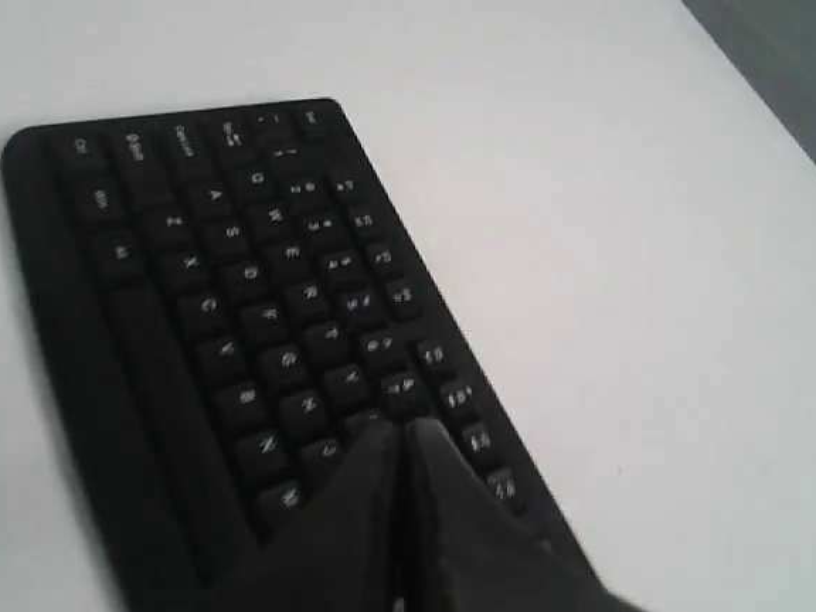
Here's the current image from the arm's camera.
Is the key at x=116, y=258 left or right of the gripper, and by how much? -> Roughly 3.8 inches to the left for the key at x=116, y=258.
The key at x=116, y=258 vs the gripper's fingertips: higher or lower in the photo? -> The key at x=116, y=258 is higher in the photo.
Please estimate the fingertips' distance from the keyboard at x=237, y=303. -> Estimated at 5.8 inches.
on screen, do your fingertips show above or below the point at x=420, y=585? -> In the camera image, the fingertips are above the point at x=420, y=585.
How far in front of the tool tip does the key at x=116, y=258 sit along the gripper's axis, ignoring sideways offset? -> It's 5.3 inches.
